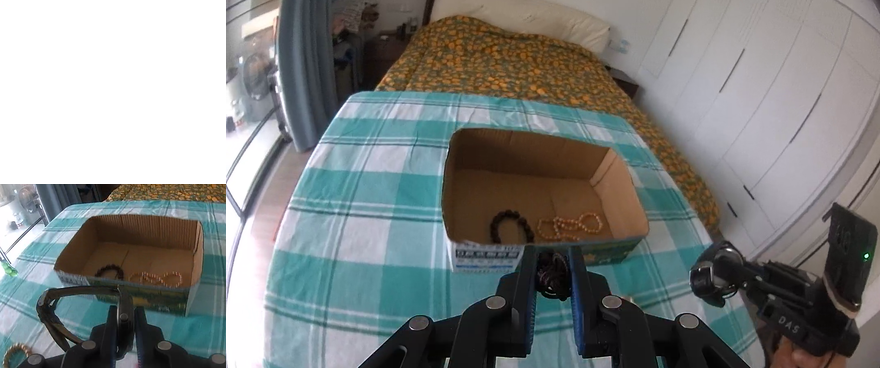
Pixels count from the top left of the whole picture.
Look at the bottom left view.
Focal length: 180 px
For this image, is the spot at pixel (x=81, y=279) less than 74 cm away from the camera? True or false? true
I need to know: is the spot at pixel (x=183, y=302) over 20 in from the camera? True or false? false
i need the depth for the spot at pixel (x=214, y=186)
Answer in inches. It's 52.6 in away.
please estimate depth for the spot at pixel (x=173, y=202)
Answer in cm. I'd say 63.5 cm.
